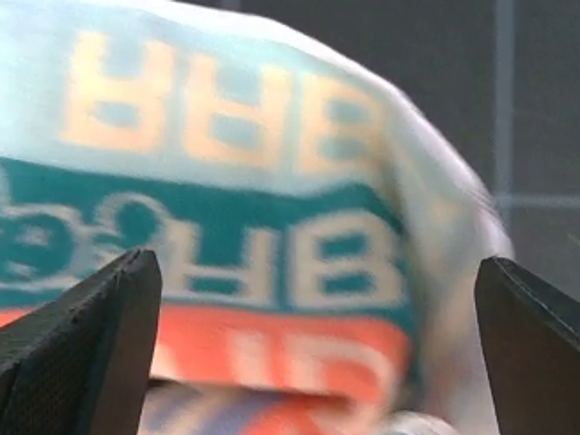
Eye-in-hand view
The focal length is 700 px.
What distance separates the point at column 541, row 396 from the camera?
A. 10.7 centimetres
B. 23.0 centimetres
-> A
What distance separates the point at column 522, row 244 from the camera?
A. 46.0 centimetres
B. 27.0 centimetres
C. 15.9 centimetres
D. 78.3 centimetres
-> B
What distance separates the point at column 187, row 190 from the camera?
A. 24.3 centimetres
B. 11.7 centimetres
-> A
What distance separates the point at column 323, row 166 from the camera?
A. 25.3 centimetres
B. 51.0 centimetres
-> A
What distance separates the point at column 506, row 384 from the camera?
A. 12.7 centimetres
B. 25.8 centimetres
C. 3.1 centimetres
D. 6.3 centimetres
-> A
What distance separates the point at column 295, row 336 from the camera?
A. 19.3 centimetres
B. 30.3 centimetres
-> A
